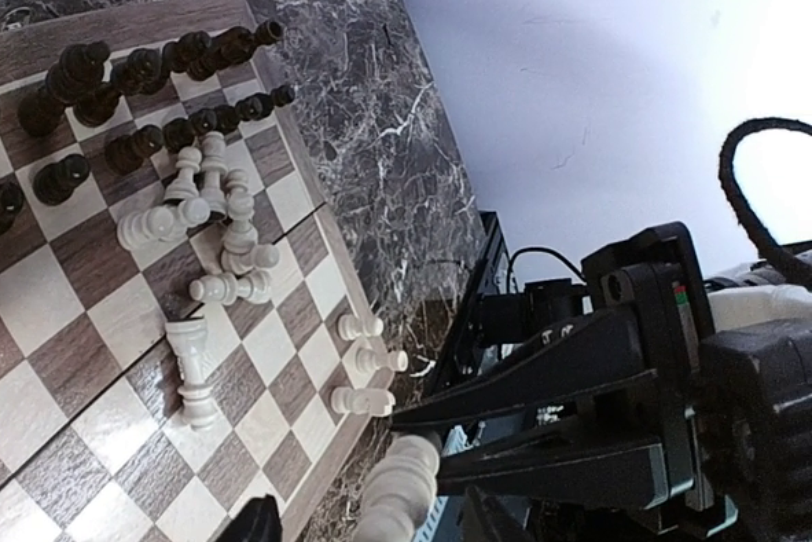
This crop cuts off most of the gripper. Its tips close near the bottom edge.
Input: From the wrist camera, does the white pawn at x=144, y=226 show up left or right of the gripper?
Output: Left, as far as I can tell.
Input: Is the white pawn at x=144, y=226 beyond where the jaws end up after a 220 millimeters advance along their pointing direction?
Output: Nope.
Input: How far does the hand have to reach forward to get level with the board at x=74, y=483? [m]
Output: It's 0.032 meters.
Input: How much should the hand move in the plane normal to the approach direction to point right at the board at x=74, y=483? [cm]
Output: The gripper should go 10.9 centimeters to the left and 4.4 centimeters down.
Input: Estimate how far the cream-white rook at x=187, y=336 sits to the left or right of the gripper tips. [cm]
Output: That's 7.2 centimeters to the left.
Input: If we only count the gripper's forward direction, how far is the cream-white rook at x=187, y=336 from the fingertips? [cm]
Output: 8.9 centimeters along the approach axis.
